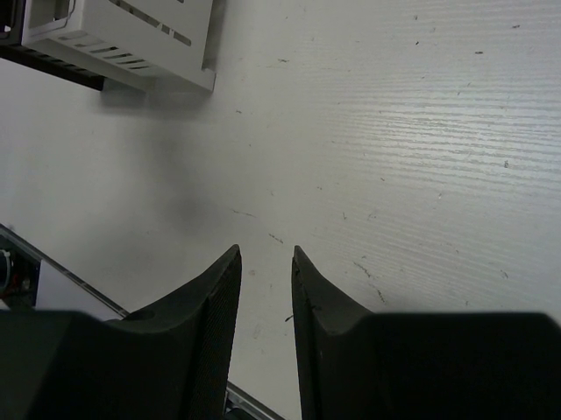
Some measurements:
relative depth pixel (29, 59) wrt pixel (153, 21): 10 centimetres.
distance pixel (212, 164) to pixel (153, 21): 13 centimetres.
pixel (130, 291) camera depth: 41 centimetres.
